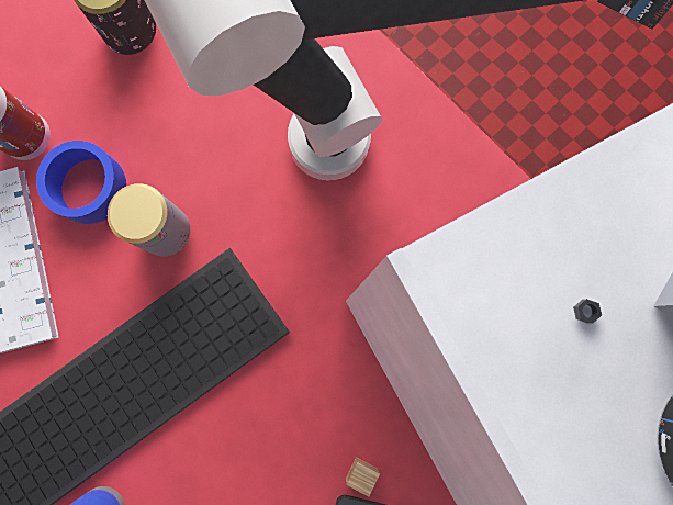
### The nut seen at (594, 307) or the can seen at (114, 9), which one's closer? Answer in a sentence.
Between the can seen at (114, 9) and the nut seen at (594, 307), the lens is nearest to the nut.

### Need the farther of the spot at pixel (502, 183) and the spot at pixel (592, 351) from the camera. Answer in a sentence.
Given the spot at pixel (502, 183) and the spot at pixel (592, 351), the farther one from the lens is the spot at pixel (502, 183).

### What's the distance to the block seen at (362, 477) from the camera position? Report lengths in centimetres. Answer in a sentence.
From the viewpoint of this photo, the block seen at (362, 477) is 66.8cm away.

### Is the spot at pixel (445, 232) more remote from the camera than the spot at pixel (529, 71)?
No.

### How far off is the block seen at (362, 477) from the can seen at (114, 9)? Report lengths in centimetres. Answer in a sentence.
From the can seen at (114, 9) to the block seen at (362, 477) it is 61.4cm.

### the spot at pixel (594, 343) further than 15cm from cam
Yes.

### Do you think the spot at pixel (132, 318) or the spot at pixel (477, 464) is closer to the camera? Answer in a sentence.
In the comparison between the spot at pixel (132, 318) and the spot at pixel (477, 464), the closer to the camera is the spot at pixel (477, 464).

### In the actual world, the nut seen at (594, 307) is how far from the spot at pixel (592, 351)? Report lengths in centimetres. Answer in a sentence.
A string stretched from the nut seen at (594, 307) to the spot at pixel (592, 351) would measure 2.0cm.

